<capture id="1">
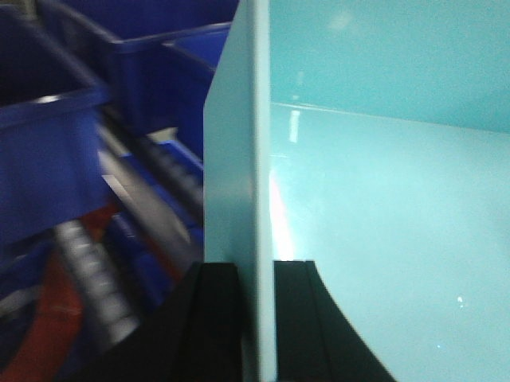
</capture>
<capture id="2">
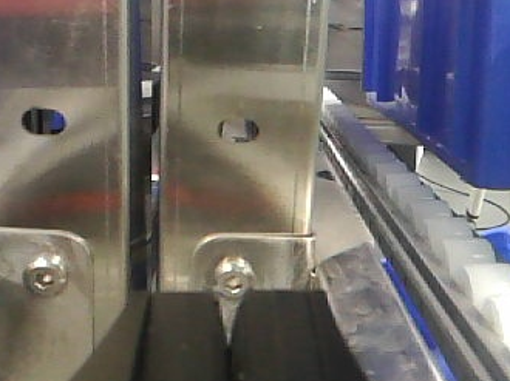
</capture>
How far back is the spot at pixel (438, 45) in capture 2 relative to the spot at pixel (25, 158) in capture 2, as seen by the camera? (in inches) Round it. roughly 13 inches
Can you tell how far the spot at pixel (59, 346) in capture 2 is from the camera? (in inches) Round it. roughly 9 inches
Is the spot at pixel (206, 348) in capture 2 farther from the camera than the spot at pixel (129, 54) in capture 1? no
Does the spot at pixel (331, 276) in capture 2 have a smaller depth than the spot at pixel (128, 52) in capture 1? yes
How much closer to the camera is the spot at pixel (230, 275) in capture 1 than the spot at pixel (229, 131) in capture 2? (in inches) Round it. 5 inches
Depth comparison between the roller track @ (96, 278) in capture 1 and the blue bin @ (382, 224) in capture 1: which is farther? the roller track
